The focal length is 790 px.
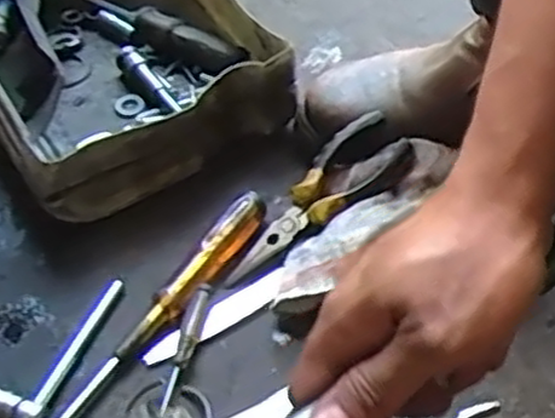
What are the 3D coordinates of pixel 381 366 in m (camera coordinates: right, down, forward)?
(0.040, 0.061, 0.307)

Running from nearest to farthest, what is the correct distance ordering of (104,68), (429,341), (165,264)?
(429,341)
(165,264)
(104,68)

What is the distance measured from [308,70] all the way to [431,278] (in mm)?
421

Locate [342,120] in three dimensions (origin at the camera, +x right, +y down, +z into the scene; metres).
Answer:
(0.048, -0.064, 0.574)

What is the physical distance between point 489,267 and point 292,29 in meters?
0.479

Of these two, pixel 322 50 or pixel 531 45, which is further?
pixel 322 50

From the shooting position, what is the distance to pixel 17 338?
0.537 m

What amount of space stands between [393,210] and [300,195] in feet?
0.226

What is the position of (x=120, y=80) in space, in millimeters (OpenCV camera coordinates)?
(-136, -112, 694)

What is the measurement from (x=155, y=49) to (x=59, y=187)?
0.201 m

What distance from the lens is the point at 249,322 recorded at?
532 millimetres

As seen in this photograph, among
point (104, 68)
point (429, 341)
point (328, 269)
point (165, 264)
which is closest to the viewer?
point (429, 341)

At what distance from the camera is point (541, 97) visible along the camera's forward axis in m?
0.296

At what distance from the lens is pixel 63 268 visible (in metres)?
0.569

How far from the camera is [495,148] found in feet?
1.000

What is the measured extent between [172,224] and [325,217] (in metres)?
0.125

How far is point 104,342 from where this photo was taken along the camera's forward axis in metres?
0.531

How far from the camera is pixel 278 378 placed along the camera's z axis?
1.658 ft

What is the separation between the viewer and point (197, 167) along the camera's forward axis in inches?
24.22

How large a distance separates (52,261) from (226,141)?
154 millimetres

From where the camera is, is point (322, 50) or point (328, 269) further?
point (322, 50)

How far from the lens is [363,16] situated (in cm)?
73.5

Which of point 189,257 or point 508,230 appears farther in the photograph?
point 189,257
